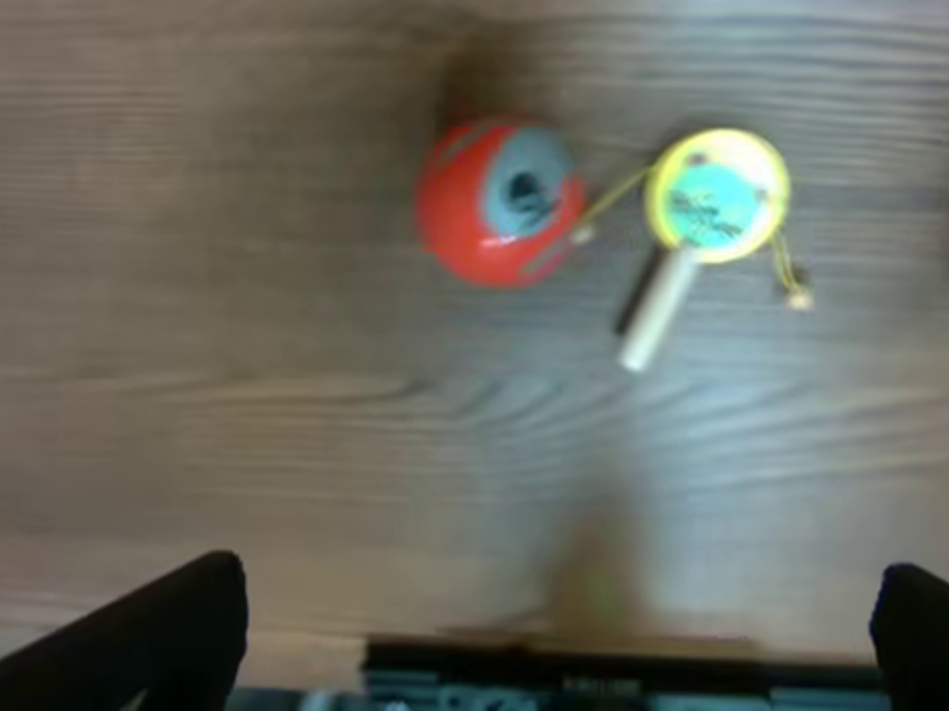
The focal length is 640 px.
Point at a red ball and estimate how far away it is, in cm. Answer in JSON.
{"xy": [503, 190], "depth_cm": 19.8}
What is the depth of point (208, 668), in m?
0.085
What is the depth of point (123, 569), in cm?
38.7
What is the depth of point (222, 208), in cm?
26.6
